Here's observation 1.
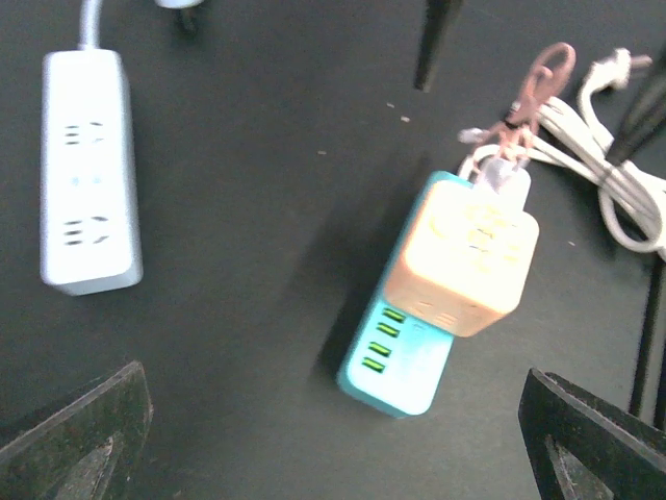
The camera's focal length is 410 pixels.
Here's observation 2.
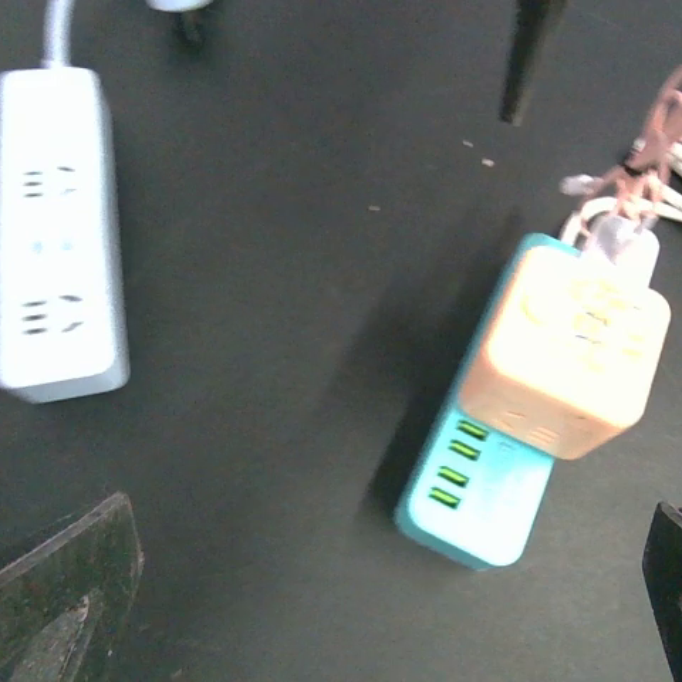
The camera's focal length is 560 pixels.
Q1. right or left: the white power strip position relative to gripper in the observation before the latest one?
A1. left

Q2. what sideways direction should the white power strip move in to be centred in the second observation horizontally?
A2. right

